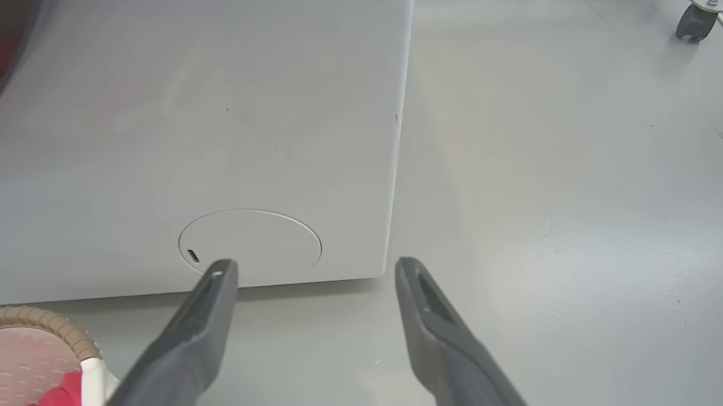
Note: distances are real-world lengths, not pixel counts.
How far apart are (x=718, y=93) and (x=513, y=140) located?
0.284 meters

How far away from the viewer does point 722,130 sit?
0.491 meters

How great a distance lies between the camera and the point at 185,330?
7.9 centimetres

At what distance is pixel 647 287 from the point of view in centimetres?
36.1

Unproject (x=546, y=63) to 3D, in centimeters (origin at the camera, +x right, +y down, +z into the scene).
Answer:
(25.2, -19.0, 57.6)

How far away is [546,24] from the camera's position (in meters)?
0.636

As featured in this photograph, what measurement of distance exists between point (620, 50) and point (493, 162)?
0.993 ft

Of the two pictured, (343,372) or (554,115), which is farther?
(554,115)

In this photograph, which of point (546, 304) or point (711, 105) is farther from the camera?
point (711, 105)

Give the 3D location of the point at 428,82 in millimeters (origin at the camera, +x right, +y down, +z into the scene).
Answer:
(89, -163, 560)

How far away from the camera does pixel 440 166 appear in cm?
46.5

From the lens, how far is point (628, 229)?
0.403 meters

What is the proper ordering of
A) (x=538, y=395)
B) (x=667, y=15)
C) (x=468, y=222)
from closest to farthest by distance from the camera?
(x=538, y=395) → (x=468, y=222) → (x=667, y=15)

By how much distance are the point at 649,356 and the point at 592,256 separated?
0.095 m

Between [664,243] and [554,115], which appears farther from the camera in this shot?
[554,115]

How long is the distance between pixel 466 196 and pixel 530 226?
0.227 feet

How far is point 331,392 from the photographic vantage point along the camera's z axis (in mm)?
310

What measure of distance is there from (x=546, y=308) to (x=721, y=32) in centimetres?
57.4

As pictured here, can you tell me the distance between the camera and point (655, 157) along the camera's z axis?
46.5 centimetres

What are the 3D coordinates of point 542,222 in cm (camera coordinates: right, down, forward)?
(17.8, 2.0, 41.1)

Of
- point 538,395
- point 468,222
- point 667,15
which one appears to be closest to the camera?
point 538,395

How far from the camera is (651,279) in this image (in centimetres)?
36.6

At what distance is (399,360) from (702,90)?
531mm
